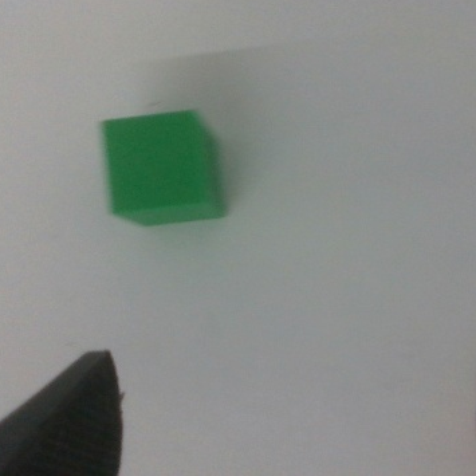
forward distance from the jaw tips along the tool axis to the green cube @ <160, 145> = 6.8in
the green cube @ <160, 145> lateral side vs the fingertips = left
